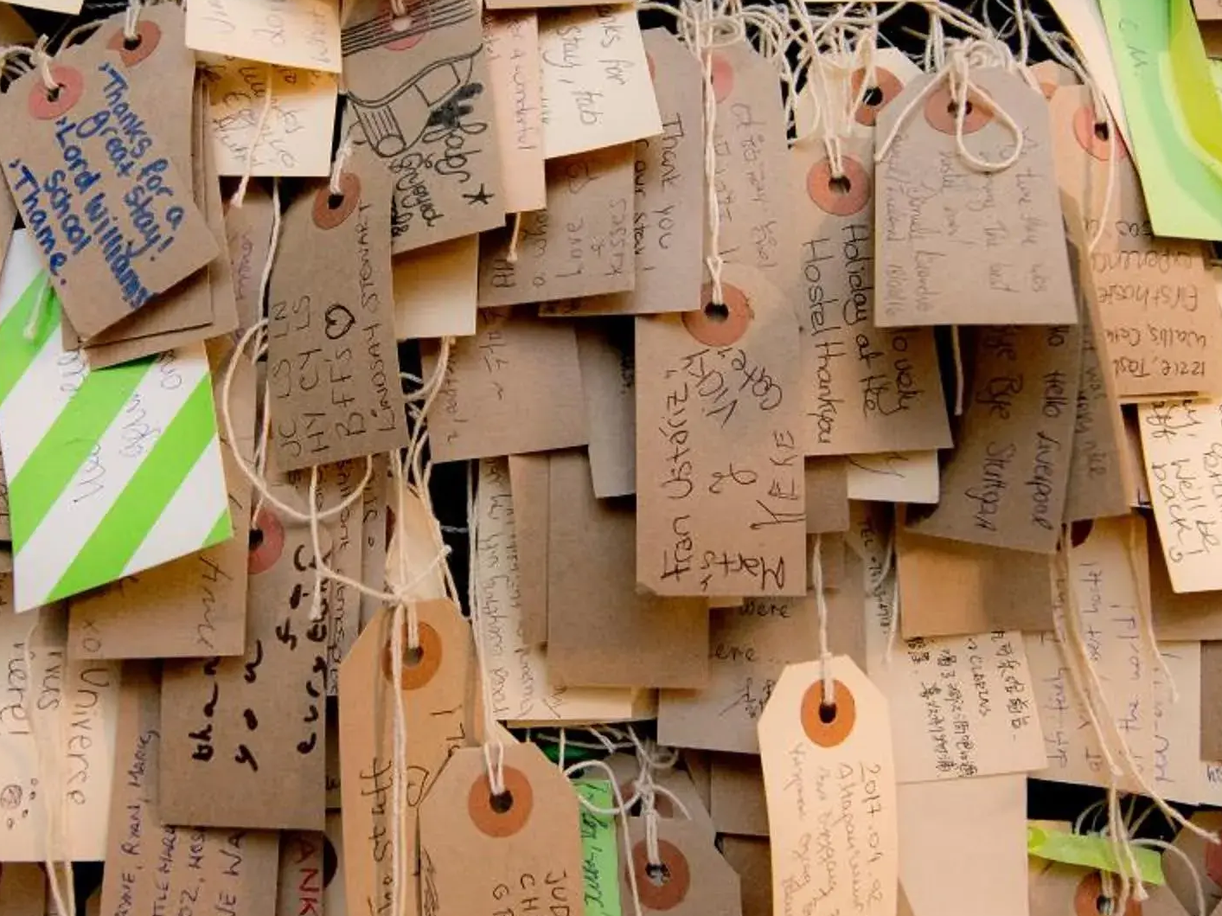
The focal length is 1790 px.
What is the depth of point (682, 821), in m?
0.54
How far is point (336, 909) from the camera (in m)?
0.53
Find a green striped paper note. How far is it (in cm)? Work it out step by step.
Position in the image: (97, 448)
Edges: (11, 240), (143, 570)
Size in pixels = sqrt((143 - 11)^2 + (570 - 240)^2) = 355 px
True size ≈ 10.0 cm
Distance from the camera = focal length * true size / size in pixels = 1790 * 10.0 / 355 = 50.4 cm
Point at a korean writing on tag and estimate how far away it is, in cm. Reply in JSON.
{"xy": [828, 829], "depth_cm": 52.3}
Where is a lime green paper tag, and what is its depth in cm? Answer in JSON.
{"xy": [1197, 105], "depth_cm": 54.6}
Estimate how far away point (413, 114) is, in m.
0.53
